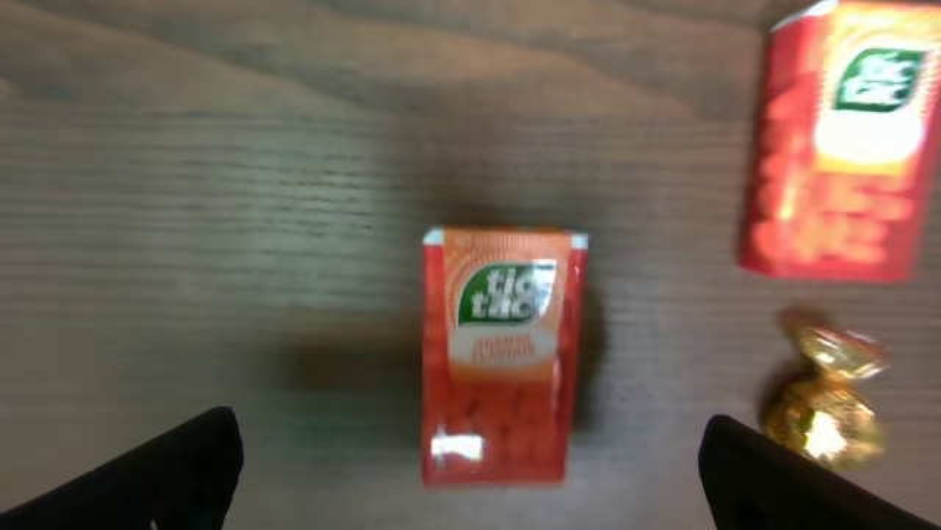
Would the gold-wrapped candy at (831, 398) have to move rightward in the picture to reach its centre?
no
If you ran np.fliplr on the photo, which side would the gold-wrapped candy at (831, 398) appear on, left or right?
left
